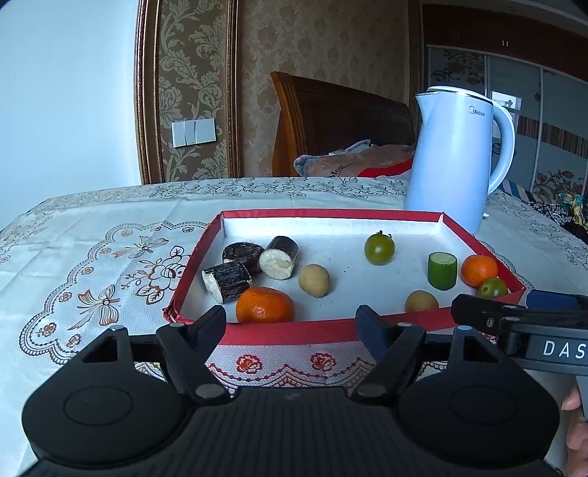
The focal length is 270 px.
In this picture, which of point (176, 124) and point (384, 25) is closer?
point (176, 124)

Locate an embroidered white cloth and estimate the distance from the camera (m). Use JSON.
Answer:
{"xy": [92, 264], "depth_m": 0.285}

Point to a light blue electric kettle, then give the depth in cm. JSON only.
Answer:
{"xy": [456, 154], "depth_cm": 35.4}

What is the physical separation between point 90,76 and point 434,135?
0.952 m

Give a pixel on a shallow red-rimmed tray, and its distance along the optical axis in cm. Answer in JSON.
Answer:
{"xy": [294, 330], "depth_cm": 18.6}

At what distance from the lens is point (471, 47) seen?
218.8 cm

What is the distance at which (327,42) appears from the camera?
4.245ft

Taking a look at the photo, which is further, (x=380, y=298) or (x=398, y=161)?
(x=398, y=161)

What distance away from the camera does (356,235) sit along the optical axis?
1.169 ft

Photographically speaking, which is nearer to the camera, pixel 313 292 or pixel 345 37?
pixel 313 292

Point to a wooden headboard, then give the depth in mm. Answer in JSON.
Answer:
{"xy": [331, 117], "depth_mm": 1355}

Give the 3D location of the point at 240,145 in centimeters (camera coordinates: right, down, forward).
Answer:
(-21.7, -42.3, 112.0)

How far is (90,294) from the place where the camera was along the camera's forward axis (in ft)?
0.775

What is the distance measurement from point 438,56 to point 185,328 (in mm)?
4029

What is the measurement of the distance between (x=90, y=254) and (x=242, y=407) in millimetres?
366

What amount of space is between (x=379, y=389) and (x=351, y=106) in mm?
1732

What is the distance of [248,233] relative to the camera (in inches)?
13.80

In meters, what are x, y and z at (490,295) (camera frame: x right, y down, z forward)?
(0.191, 0.049, 0.211)

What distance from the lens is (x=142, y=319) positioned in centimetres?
21.3

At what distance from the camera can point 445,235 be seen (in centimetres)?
35.0

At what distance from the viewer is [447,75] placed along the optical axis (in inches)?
104.35
